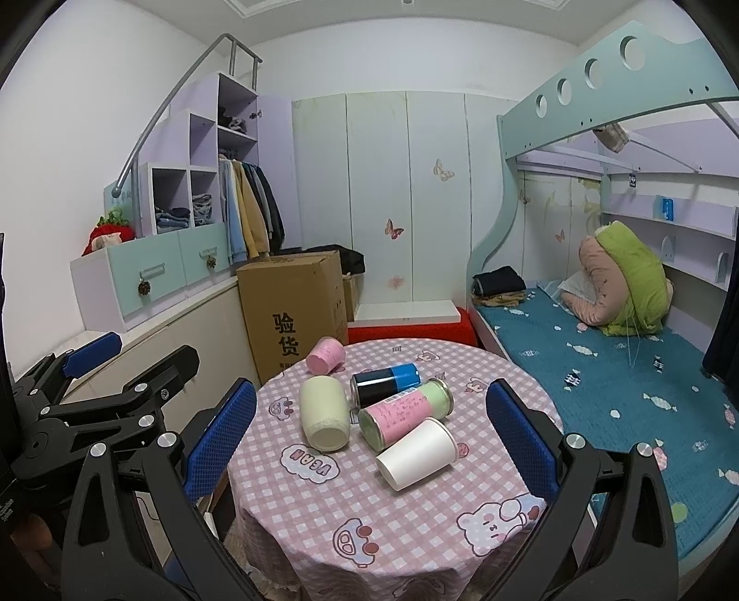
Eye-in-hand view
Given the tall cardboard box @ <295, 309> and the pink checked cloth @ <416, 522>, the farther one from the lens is the tall cardboard box.
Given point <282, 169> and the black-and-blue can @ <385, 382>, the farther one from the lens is point <282, 169>.
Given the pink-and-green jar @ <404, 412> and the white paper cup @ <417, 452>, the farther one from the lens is the pink-and-green jar.
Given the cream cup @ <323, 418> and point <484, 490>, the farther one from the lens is the cream cup @ <323, 418>.
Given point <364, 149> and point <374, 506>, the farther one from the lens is point <364, 149>.
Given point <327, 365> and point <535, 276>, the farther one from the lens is point <535, 276>.
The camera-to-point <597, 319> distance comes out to 1.12 metres.
